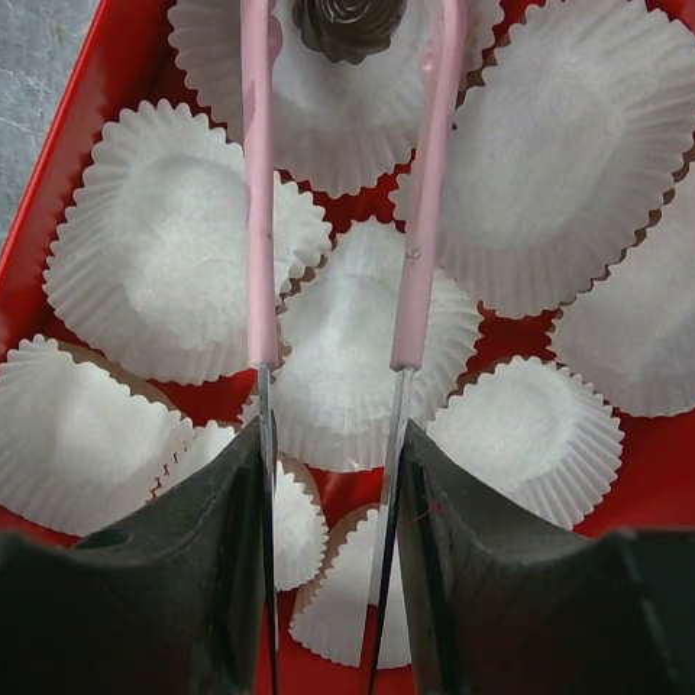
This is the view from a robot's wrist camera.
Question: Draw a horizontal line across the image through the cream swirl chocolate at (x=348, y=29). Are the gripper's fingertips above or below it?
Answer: below

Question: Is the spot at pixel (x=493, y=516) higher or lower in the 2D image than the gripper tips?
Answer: lower

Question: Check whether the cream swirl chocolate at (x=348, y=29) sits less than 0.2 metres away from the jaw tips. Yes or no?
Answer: yes

